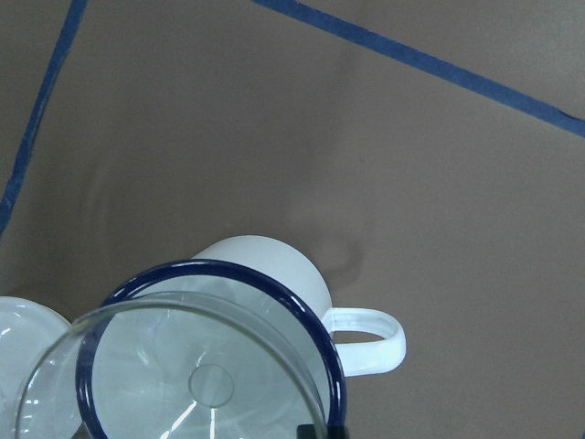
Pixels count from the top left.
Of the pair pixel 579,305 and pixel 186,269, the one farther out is pixel 579,305.
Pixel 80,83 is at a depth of 26.9cm.
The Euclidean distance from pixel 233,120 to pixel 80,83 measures 10.1cm.
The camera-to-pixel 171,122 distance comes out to 26.7cm.
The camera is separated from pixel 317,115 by 25.9cm.
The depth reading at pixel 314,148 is 26.1cm.
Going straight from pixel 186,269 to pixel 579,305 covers 23.5cm.
